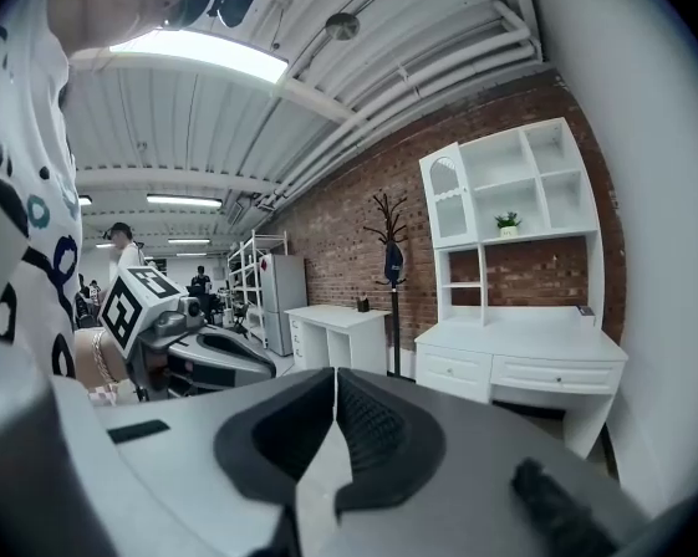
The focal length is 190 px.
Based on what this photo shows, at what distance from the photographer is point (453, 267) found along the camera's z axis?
1.405m

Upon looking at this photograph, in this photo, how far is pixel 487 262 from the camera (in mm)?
1217

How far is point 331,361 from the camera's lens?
170.4cm

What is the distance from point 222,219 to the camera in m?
4.138

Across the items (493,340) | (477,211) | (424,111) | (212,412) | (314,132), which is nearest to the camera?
(212,412)

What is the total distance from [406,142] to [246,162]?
232.1 cm

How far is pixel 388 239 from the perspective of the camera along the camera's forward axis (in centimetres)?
144.5

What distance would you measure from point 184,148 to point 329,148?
1962mm

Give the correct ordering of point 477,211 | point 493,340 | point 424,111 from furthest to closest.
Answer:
point 424,111 → point 477,211 → point 493,340

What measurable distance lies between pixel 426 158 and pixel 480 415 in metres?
1.518

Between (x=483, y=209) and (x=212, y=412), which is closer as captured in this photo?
(x=212, y=412)

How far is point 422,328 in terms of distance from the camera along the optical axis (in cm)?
162.7

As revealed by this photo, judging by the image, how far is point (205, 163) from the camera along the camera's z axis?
6.918ft

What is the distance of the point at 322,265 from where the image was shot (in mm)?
2656

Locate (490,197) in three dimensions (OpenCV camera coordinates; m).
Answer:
(0.976, -0.550, 1.065)

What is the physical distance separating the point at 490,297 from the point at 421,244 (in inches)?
28.11

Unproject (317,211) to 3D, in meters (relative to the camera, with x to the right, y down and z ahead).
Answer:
(-0.457, -0.996, 2.678)

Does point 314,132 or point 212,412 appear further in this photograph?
point 314,132

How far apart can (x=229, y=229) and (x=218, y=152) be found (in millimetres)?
2948

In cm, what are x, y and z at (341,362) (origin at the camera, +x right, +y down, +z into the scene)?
(-6.4, 79.7, 169.2)

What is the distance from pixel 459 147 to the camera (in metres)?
0.991

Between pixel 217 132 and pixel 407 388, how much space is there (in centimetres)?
285.6

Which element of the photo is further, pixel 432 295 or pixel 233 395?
pixel 432 295
